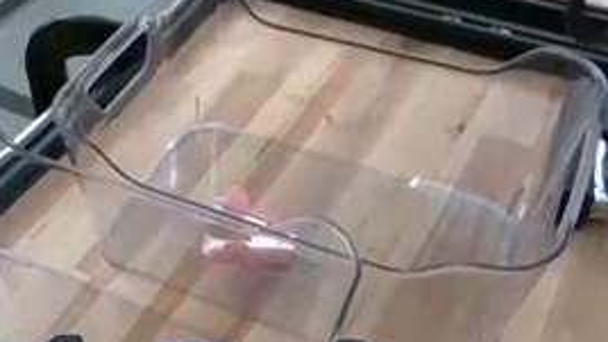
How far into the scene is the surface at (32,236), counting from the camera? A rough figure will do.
45 cm
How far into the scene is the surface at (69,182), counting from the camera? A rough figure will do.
49 cm
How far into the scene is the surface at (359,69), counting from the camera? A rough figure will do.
60 cm
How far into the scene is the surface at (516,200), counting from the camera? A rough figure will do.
50 cm
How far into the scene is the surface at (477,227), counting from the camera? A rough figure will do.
48 cm
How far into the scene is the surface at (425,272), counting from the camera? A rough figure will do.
45 cm
